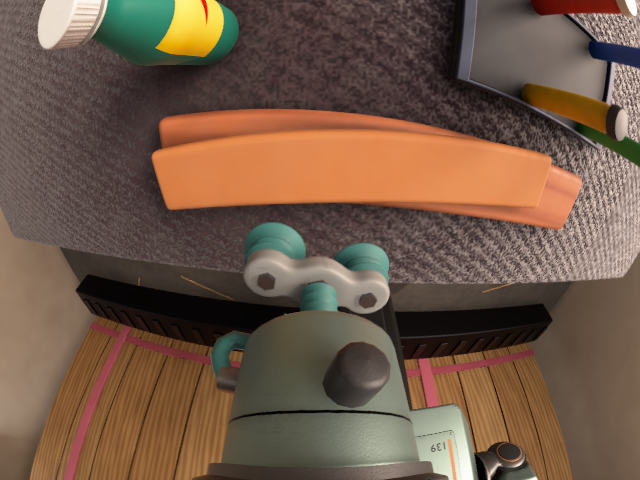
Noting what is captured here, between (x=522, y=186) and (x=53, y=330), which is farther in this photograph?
(x=53, y=330)

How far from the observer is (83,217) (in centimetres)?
25.1

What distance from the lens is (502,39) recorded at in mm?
121

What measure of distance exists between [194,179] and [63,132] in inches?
9.46

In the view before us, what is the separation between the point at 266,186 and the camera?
192mm

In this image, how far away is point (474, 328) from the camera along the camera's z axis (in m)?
1.34

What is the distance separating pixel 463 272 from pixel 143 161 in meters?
0.41

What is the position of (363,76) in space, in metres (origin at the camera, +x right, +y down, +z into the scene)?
(0.035, -0.131, 0.167)

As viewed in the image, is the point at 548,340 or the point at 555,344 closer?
the point at 555,344

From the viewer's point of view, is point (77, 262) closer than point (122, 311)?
No

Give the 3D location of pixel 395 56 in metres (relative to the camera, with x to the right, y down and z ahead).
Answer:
(0.060, -0.147, 0.155)

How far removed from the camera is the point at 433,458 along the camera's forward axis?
0.961ft

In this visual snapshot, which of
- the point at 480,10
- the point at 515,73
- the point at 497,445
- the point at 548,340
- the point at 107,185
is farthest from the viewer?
the point at 548,340

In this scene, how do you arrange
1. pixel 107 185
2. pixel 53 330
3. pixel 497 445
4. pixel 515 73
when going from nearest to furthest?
pixel 515 73, pixel 107 185, pixel 497 445, pixel 53 330

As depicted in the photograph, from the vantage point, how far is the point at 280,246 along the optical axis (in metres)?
0.11

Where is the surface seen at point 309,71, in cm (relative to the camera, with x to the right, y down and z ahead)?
(-0.8, -13.4, 16.6)

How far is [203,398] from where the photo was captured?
121.8 centimetres

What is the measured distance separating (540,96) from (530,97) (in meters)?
0.01

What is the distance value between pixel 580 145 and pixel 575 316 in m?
2.45

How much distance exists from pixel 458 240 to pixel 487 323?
1.59 metres

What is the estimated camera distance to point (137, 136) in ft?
0.63

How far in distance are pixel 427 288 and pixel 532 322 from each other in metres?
1.02

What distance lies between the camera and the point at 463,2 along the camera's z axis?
10.5 centimetres
